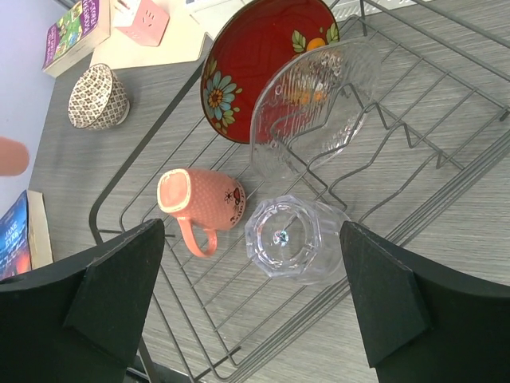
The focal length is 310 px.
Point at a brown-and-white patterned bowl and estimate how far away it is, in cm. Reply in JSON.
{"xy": [103, 111], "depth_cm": 49.0}
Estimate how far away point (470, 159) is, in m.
0.288
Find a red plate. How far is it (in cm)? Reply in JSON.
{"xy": [272, 31], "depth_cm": 28.7}
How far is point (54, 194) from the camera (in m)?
0.615
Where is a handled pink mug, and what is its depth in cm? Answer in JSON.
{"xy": [204, 199], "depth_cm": 31.2}
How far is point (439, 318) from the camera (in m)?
0.070
